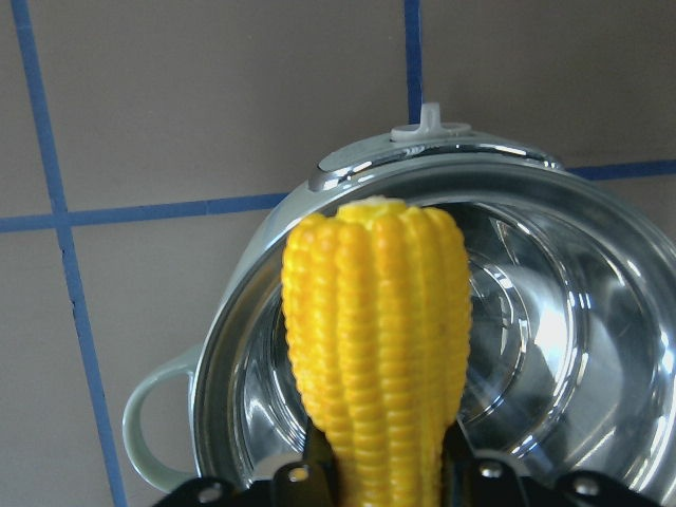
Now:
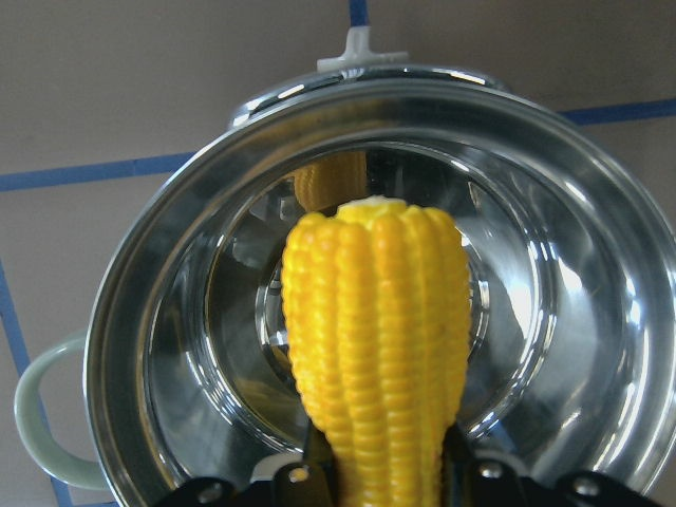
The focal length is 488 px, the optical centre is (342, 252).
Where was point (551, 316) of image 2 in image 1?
[584, 354]
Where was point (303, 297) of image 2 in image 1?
moved
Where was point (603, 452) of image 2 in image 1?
[637, 475]
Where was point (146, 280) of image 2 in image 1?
[249, 315]
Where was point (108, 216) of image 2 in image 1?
[181, 249]
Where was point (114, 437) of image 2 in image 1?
[212, 451]
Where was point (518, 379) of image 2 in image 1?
[554, 407]
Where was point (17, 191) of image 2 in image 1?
[102, 226]
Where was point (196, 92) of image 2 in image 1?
[268, 143]
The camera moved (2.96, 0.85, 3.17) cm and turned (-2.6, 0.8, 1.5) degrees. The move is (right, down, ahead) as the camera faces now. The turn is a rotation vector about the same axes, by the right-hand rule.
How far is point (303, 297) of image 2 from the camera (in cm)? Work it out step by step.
In image 1: it moved, so can't triangulate
Depth by eye ≈ 12.8 cm
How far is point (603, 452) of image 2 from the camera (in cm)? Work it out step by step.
In image 1: (637, 475)
Lens distortion: small
Corrected for the turn = (637, 475) rotated by (2.6, -0.8, -1.5) degrees = (628, 440)
Parallax in x = 628 - 603 = 25 px
Pixels from centre = 628 - 342 = 286 px
Depth = (focal length · move right - pixels from centre · move ahead) / parallax = (488 · 2.96 - 286 · 3.17) / 25 = (1444.48 - 906.62) / 25 = 537.86 / 25 = 21.5 cm
